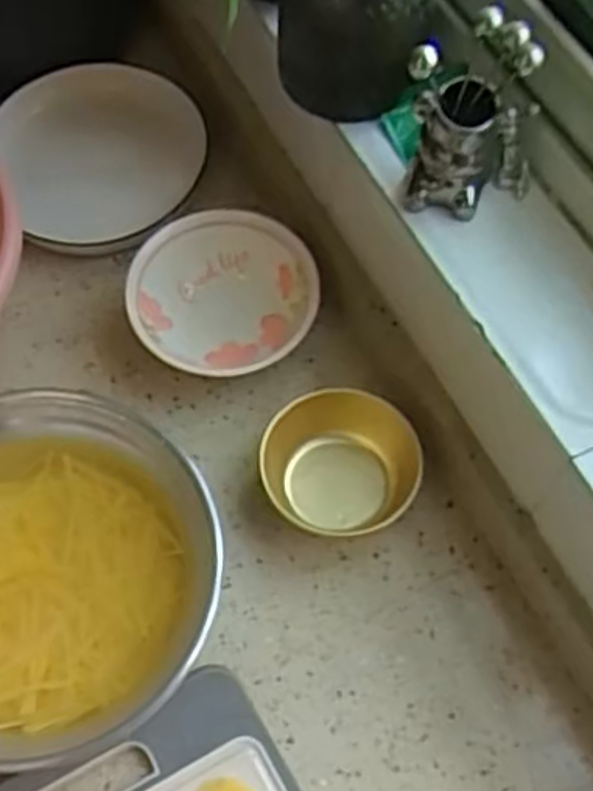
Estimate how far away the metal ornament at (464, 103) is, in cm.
54.6
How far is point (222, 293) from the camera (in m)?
0.688
